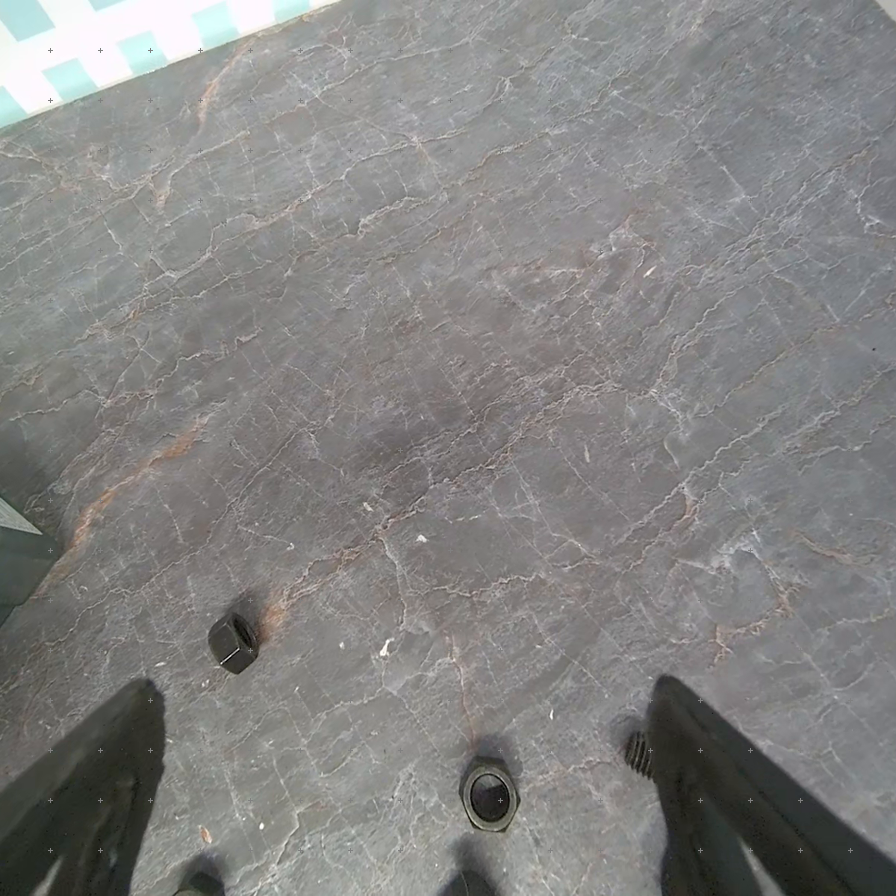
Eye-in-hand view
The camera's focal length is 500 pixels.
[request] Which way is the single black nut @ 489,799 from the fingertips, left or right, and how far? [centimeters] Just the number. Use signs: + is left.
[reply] -3.4
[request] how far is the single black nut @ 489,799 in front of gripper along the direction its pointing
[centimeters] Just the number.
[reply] 4.9
